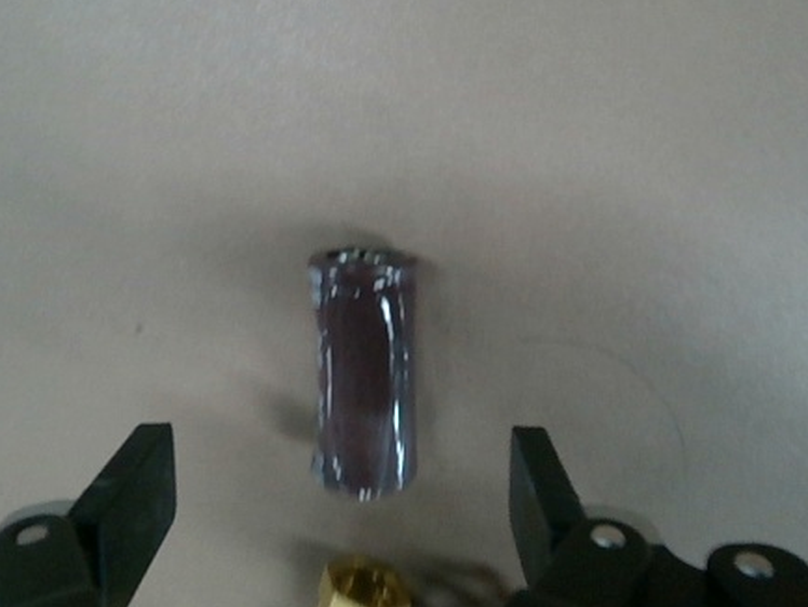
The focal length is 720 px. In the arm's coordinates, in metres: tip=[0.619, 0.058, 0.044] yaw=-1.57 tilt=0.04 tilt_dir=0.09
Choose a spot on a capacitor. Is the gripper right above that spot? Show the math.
Capacitor: pixel (363, 369)
Where the gripper would land: (347, 436)
Offset right in the image ≈ 0.004 m
Offset up in the image ≈ 0.018 m
Image right, in the arm's axes = (cos(yaw), sin(yaw)) = (cos(-1.57), sin(-1.57)) = (0.001, -1.000)
Image up, in the arm's axes = (-sin(yaw), cos(yaw)) = (1.000, 0.001)
Move = offset right × image right + offset up × image up = 0.004 × (0.001, -1.000) + 0.018 × (1.000, 0.001) = (0.018, -0.004) m
New position = tip + move = (0.619, 0.058) + (0.018, -0.004) = (0.637, 0.054) m
Length of the move = √(0.018² + (-0.004)²) = 0.018 m
Lined up (within 0.02 m)? 0.018 < 0.02, so yes
